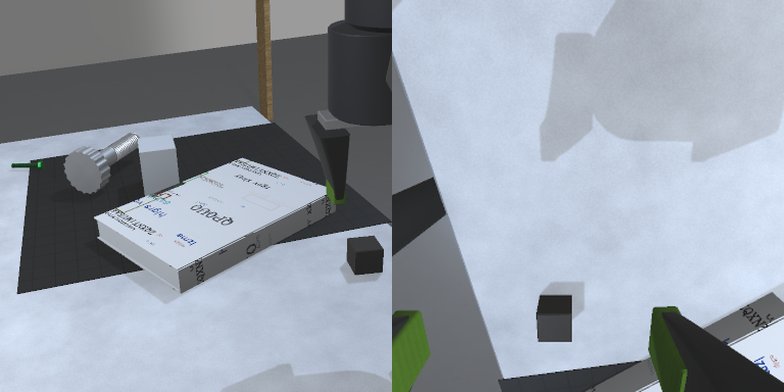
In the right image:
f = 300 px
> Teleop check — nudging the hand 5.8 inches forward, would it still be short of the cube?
No.
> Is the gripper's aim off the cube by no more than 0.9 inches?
No.
